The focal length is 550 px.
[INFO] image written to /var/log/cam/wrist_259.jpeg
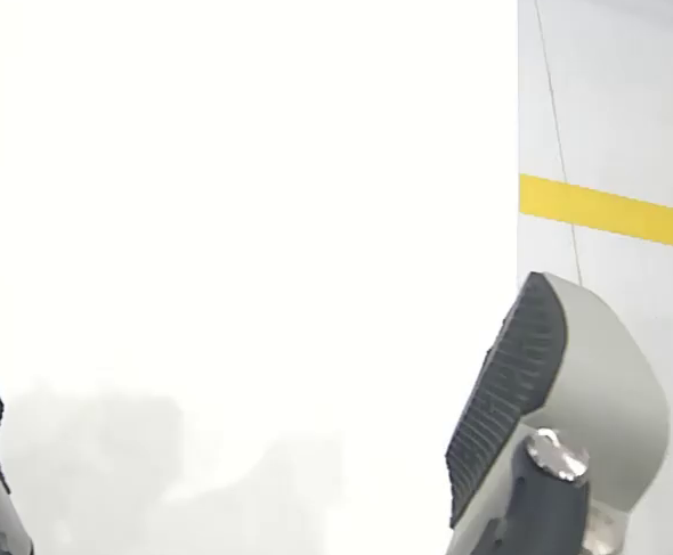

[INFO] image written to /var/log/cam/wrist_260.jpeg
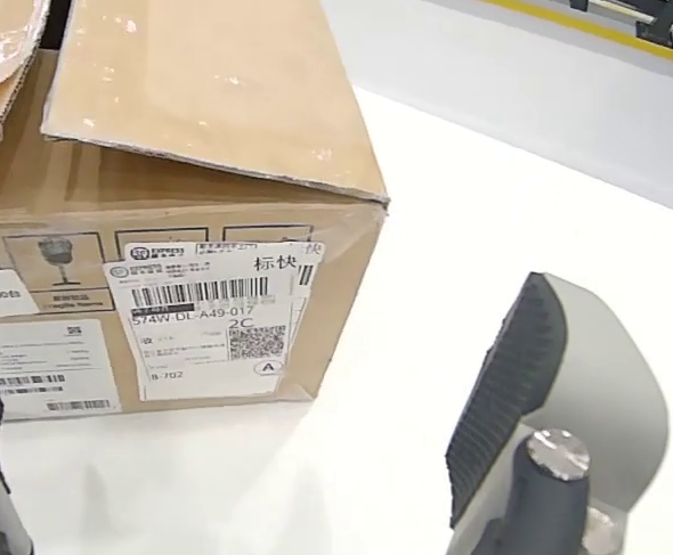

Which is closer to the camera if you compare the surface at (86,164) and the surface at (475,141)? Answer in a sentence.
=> In this photo, of the surface at (86,164) and the surface at (475,141), the one closer to the camera is the surface at (86,164).
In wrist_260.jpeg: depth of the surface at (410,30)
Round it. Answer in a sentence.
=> The camera's distance to the surface at (410,30) comes out to 183 cm.
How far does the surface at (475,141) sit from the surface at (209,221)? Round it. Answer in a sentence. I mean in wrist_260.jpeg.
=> The surface at (209,221) and the surface at (475,141) are 37 cm apart.
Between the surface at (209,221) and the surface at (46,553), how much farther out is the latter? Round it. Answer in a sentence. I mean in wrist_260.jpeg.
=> Measured from the camera, the surface at (46,553) sits behind the surface at (209,221) by 6 cm.
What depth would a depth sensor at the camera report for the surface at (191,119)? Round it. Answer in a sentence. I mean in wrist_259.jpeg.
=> Judging by eye, the surface at (191,119) is 29 cm from the camera.
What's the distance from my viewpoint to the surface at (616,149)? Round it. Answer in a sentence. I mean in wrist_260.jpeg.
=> The picture puts the surface at (616,149) at a depth of 160 cm.
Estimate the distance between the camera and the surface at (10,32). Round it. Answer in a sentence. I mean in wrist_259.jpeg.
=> The depth at the surface at (10,32) is 28 cm.
